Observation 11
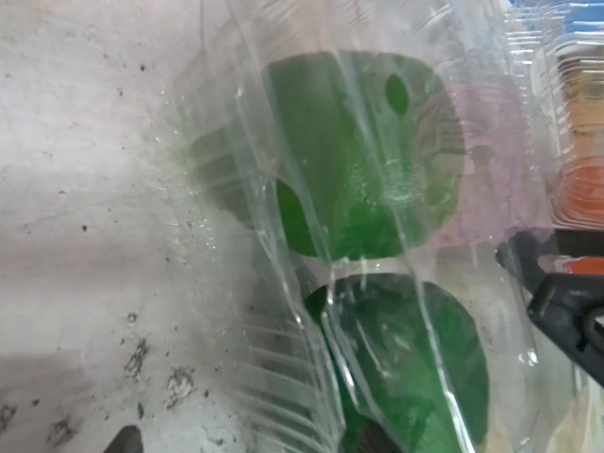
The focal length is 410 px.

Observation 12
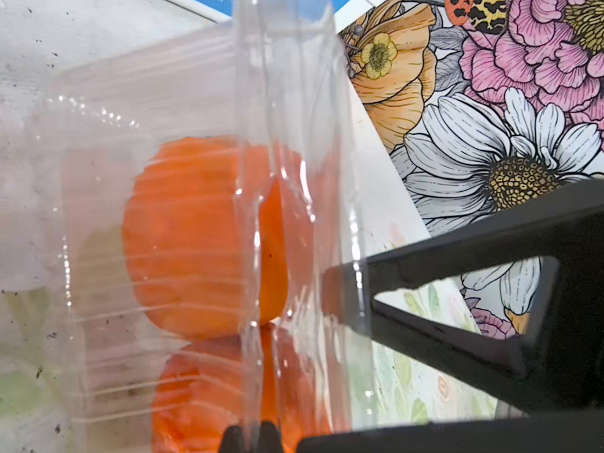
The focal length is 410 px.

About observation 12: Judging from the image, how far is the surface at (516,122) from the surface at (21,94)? approx. 60.5 cm
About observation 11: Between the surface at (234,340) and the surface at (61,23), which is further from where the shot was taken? the surface at (234,340)
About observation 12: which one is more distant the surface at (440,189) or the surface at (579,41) the surface at (440,189)
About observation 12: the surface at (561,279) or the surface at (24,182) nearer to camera the surface at (561,279)
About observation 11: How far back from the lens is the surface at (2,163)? approx. 9.1 cm
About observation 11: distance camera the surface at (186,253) approx. 12.7 cm
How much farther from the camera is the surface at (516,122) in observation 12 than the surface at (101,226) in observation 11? 50.1 cm
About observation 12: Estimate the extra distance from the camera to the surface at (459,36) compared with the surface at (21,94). approx. 42.2 cm
